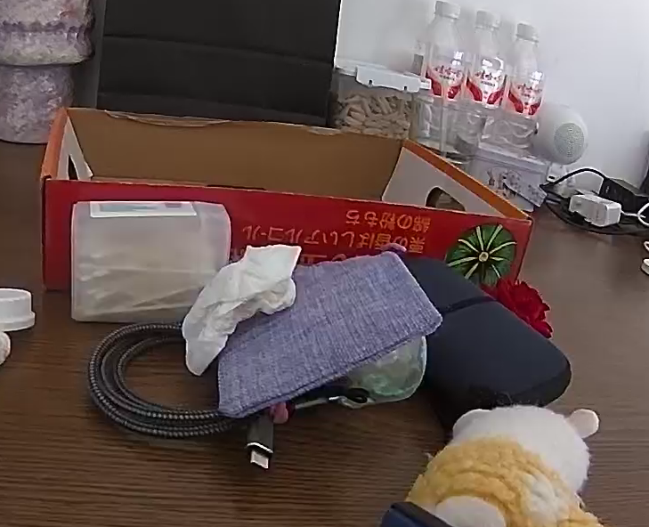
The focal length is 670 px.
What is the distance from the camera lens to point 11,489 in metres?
0.226

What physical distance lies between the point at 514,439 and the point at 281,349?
0.361 ft

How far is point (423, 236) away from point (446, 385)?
12.7 centimetres

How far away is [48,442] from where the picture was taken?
255 mm

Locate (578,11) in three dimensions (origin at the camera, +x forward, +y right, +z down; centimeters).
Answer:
(87.8, 38.5, -36.9)

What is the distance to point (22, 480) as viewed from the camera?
0.759ft

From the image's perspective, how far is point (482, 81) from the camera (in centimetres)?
83.9

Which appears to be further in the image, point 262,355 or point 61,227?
point 61,227

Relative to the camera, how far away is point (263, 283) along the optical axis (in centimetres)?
30.7

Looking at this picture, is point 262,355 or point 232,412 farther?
point 262,355

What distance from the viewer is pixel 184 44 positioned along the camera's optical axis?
694 mm

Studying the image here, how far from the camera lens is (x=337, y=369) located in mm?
268

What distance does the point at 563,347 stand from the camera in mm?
454

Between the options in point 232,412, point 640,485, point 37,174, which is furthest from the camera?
point 37,174

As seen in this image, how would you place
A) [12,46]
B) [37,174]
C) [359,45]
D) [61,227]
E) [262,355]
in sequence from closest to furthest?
1. [262,355]
2. [61,227]
3. [37,174]
4. [12,46]
5. [359,45]

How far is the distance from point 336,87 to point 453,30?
7.78 inches

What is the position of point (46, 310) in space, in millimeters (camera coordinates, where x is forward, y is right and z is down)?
(356, -158, 25)

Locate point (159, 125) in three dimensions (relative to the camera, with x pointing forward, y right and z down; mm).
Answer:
(569, -141, -125)

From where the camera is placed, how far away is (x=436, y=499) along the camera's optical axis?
0.204 m

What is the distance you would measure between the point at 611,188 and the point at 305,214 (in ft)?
2.347

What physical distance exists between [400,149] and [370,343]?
0.416 meters

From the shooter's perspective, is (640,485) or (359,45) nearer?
(640,485)

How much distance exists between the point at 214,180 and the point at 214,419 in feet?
1.186
